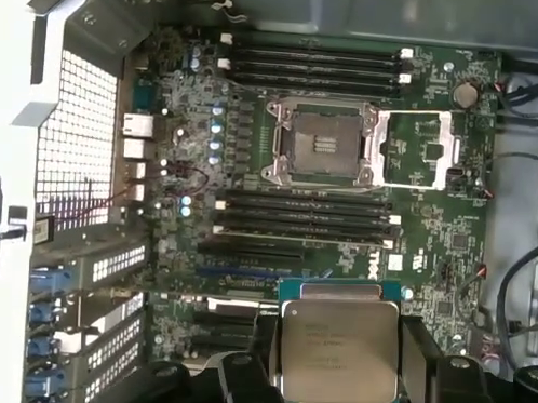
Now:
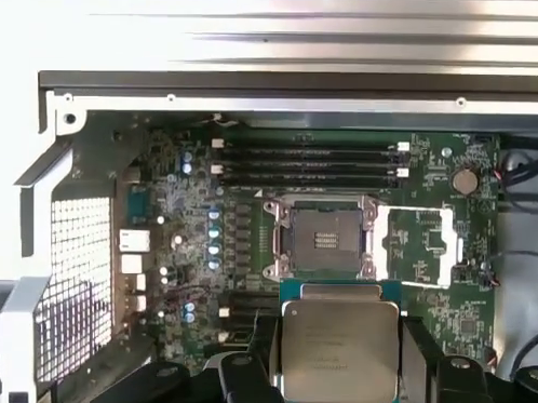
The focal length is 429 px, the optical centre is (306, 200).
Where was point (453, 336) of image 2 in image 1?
[444, 249]
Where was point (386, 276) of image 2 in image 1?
[382, 182]
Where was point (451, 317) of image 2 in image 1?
[443, 230]
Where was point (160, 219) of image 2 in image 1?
[164, 111]
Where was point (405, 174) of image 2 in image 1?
[407, 80]
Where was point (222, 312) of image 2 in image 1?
[218, 204]
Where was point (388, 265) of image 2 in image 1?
[385, 173]
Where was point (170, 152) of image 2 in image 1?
[178, 50]
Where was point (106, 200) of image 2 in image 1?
[113, 79]
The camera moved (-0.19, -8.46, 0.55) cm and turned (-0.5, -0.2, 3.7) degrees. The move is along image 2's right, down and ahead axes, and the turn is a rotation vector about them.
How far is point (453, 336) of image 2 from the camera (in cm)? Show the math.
In image 1: (444, 249)
Lens distortion: small
Corrected for the turn = (444, 249) rotated by (0.5, 0.2, -3.7) degrees = (448, 236)
Disparity in y = 236 - 336 = -100 px
Pixels from centre = 236 - 200 = 36 px
Depth = (focal length * move down - pixels from centre * move ahead) / disparity = (429 * (-8.46) - 36 * 0.55) / (-100) = (-3629.34 - 19.8) / (-100) = -3649.14 / (-100) = 36.5 cm
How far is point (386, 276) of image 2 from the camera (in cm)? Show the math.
In image 1: (382, 182)
Lens distortion: small
Corrected for the turn = (382, 182) rotated by (0.5, 0.2, -3.7) degrees = (382, 173)
Disparity in y = 173 - 276 = -103 px
Pixels from centre = 173 - 200 = -27 px
Depth = (focal length * move down - pixels from centre * move ahead) / disparity = (429 * (-8.46) - (-27) * 0.55) / (-103) = (-3629.34 - (-14.85)) / (-103) = -3614.49 / (-103) = 35.1 cm
